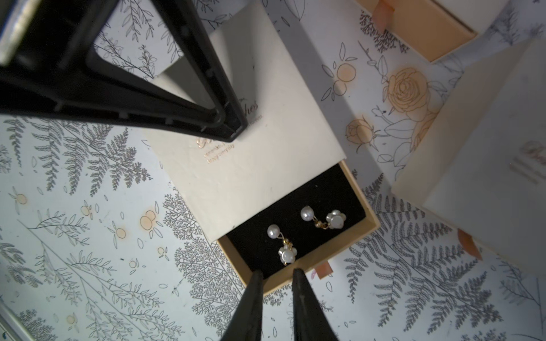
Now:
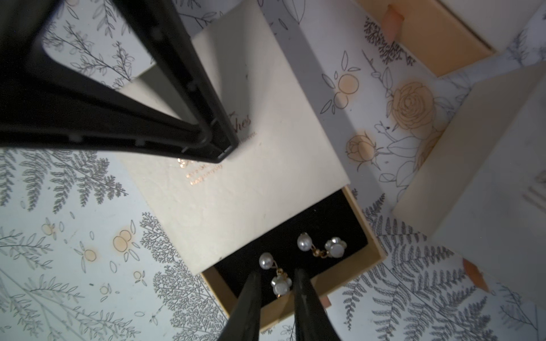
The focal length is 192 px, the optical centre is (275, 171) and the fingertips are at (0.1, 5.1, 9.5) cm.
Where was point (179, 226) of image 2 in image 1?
[198, 198]
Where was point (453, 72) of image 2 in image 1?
[444, 56]
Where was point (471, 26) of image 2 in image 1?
[452, 11]
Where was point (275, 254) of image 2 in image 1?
[282, 226]
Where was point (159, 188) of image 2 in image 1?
[181, 166]
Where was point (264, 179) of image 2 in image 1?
[269, 157]
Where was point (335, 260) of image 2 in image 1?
[336, 231]
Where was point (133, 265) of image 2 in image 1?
[157, 241]
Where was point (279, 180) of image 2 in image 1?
[283, 157]
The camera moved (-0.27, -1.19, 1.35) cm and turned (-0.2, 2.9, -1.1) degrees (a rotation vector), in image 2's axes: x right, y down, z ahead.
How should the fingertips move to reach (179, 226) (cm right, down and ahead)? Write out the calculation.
Match in image 1: (198, 198)
Lens distortion: small
Corrected for the turn = (198, 198) rotated by (0.2, -2.9, 1.1) degrees = (186, 196)
Shift in y = 196 - 226 = -30 px
Pixels from centre = 196 - 171 = 25 px
Depth = (focal length · move down - pixels from centre · move ahead) / shift = (192 · (-1.19) - 25 · 1.35) / (-30) = (-228.48 - 33.75) / (-30) = -262.23 / (-30) = 8.7 cm
Right of the camera ≈ -4.4 cm
Down from the camera ≈ 2.3 cm
Offset = (right, down, depth) - fingertips = (-4.4, 2.3, 8.7) - (0.1, 5.1, 9.5) = (-4.5, -2.8, -0.8) cm
If I closed now, would that point be between the fingertips? no
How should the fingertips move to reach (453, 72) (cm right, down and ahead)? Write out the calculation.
Match in image 1: (444, 56)
Lens distortion: small
Corrected for the turn = (444, 56) rotated by (0.2, -2.9, 1.1) degrees = (430, 63)
Shift in x = 430 - 453 = -23 px
Pixels from centre = 430 - 275 = 155 px
Depth = (focal length · move right - pixels from centre · move ahead) / shift = (192 · (-0.27) - 155 · 1.35) / (-23) = (-51.84 - 209.25) / (-23) = -261.09 / (-23) = 11.4 cm
Right of the camera ≈ 10.6 cm
Down from the camera ≈ -5.5 cm
Offset = (right, down, depth) - fingertips = (10.6, -5.5, 11.4) - (0.1, 5.1, 9.5) = (10.5, -10.6, 1.9) cm
If I closed now, would that point be between the fingertips? no
